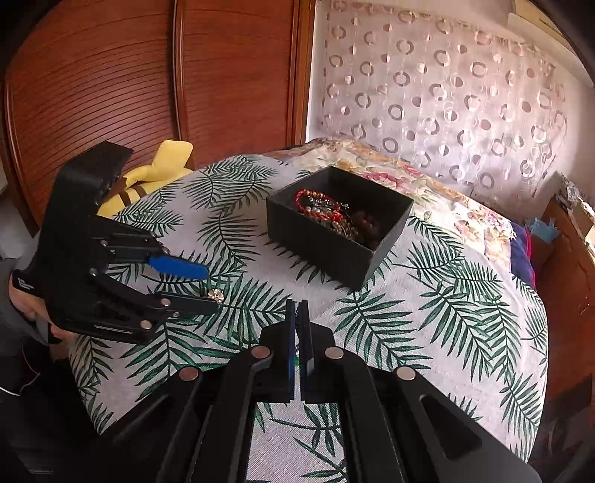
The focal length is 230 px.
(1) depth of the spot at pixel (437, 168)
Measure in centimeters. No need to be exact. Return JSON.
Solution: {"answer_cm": 164}
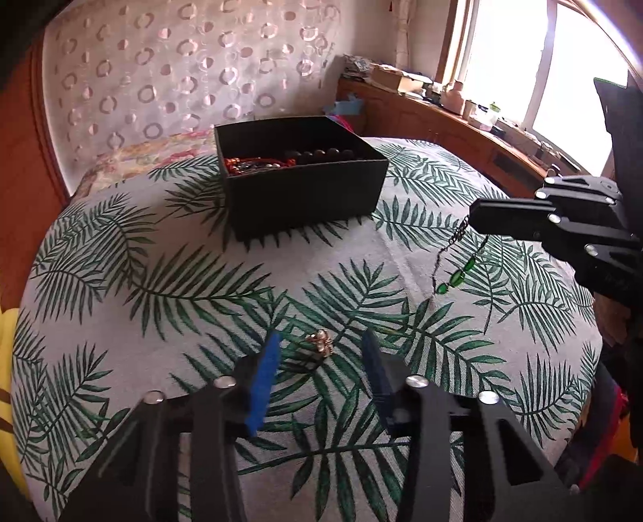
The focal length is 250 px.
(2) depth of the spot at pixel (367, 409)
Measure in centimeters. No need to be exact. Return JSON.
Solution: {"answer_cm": 12}
